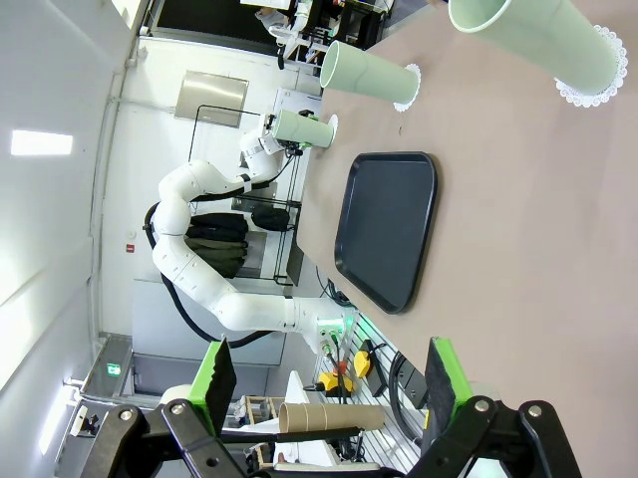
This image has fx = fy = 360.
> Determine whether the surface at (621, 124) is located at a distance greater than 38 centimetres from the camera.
No.
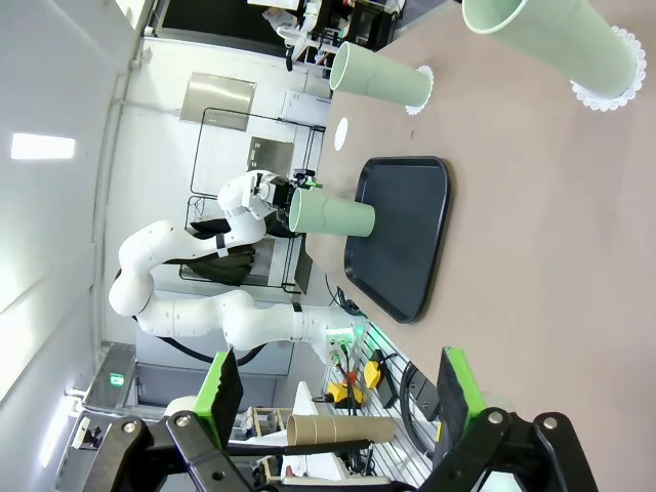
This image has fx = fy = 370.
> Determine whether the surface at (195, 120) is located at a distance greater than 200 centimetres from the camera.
Yes.
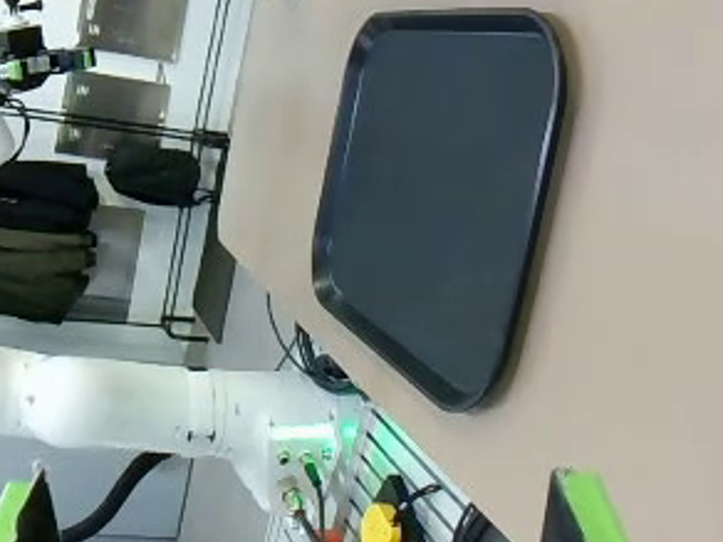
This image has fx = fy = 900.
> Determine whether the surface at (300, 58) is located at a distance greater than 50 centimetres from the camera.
Yes.
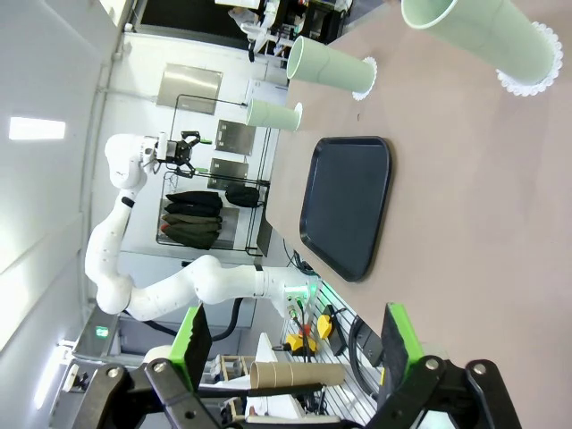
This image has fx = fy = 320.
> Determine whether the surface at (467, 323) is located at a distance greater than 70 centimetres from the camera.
No.
